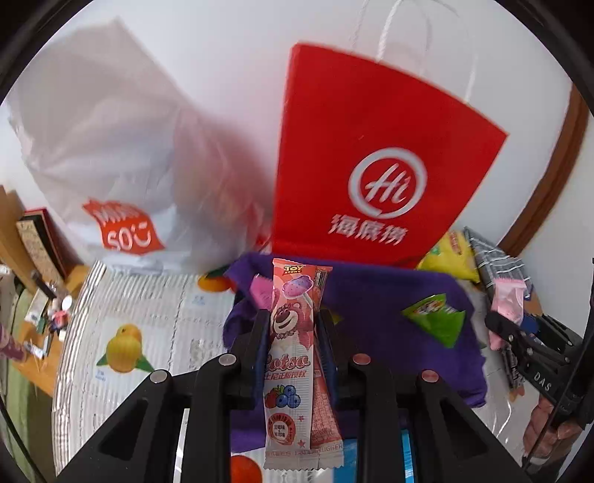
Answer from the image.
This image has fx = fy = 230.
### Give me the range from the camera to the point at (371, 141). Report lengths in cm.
About 17.4 centimetres.

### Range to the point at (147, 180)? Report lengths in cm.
About 14.7 centimetres.

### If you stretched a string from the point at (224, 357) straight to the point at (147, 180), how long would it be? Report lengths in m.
roughly 0.151 metres

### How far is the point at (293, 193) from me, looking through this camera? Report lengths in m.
About 0.223 metres.

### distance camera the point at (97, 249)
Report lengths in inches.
Estimated at 8.3 inches.

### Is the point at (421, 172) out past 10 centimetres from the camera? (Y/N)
Y

